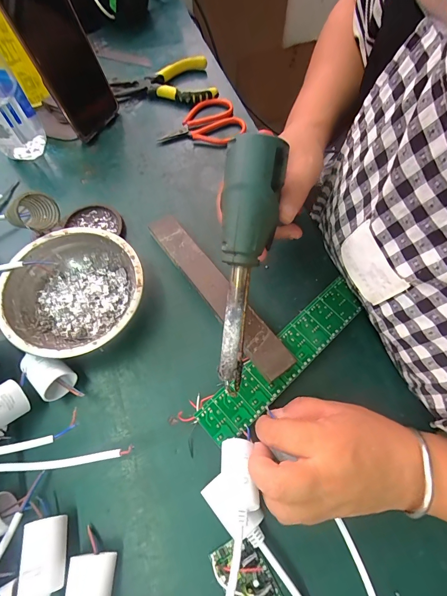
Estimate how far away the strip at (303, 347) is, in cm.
28.6
